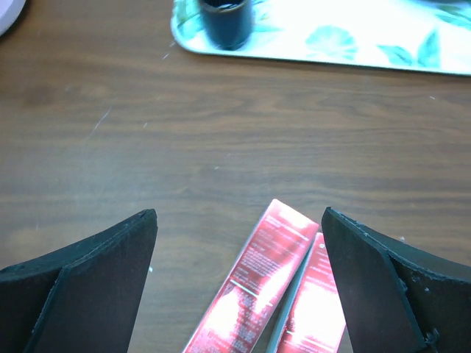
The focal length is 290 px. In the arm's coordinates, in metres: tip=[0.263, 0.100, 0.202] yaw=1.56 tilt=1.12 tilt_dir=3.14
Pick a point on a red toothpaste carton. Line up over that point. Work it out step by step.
Red toothpaste carton: pixel (231, 326)
Where the gripper would land: (244, 236)
Error right in the picture ≈ -0.012 m
Error up in the picture ≈ -0.088 m
Picture right, in the arm's axes = (cos(yaw), sin(yaw)) = (cos(1.56), sin(1.56)) = (0.011, 1.000)
Picture up, in the arm's axes = (-sin(yaw), cos(yaw)) = (-1.000, 0.011)
Move = error right × picture right + error up × picture up = -0.012 × (0.011, 1.000) + (-0.088) × (-1.000, 0.011) = (0.088, -0.013) m
Target = tip + move = (0.263, 0.100) + (0.088, -0.013) = (0.351, 0.087) m
Length of the move = √(0.088² + (-0.013)²) = 0.089 m
Already lined up (within 0.02 m)? 0.089 ≥ 0.02, so no
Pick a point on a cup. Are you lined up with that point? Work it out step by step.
Cup: pixel (228, 22)
Where the gripper would land: (244, 236)
Error right in the picture ≈ -0.016 m
Error up in the picture ≈ 0.227 m
Picture right, in the arm's axes = (cos(yaw), sin(yaw)) = (cos(1.56), sin(1.56)) = (0.011, 1.000)
Picture up, in the arm's axes = (-sin(yaw), cos(yaw)) = (-1.000, 0.011)
Move = error right × picture right + error up × picture up = -0.016 × (0.011, 1.000) + 0.227 × (-1.000, 0.011) = (-0.227, -0.014) m
Target = tip + move = (0.263, 0.100) + (-0.227, -0.014) = (0.036, 0.086) m
Length of the move = √((-0.227)² + (-0.014)²) = 0.227 m
Lined up (within 0.02 m)? 0.227 ≥ 0.02, so no
